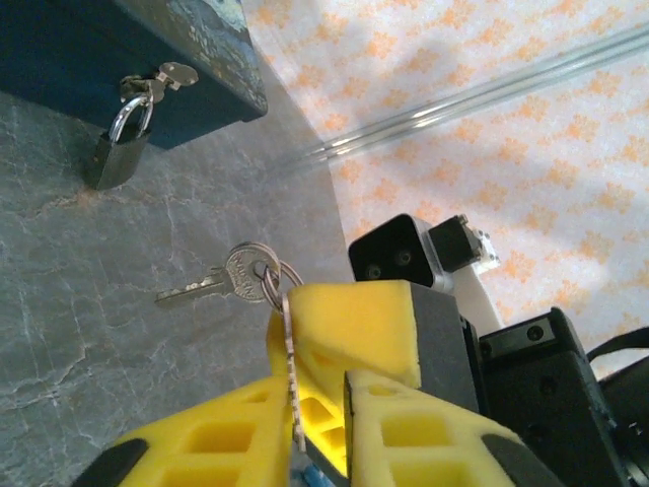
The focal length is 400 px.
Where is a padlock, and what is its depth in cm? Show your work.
Position in the image: (112, 167)
Edge pixels: (99, 189), (150, 92)
Apparent size = √((150 - 99)² + (189 - 92)²) = 110 px
True size ≈ 5.4 cm
Depth = focal length × true size / apparent size = 400 × 5.4 / 110 = 19.6 cm
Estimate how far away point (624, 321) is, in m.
0.623
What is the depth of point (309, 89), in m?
0.701
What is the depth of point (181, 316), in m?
0.235
